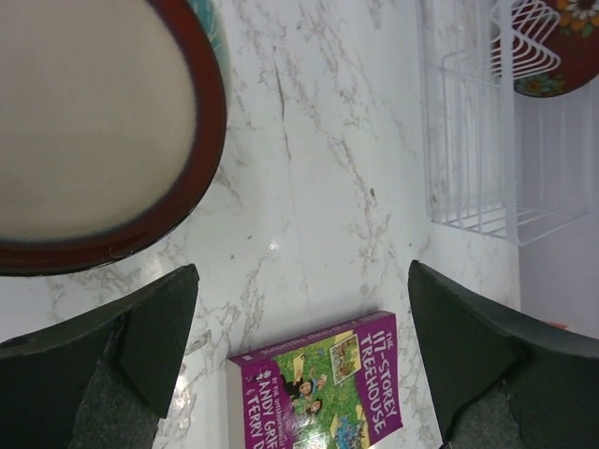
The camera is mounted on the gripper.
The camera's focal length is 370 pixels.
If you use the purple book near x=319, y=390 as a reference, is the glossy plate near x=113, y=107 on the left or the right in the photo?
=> Left.
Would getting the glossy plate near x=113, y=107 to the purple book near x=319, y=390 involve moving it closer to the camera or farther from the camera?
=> Farther.
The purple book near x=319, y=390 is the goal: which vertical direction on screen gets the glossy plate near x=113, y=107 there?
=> Down.
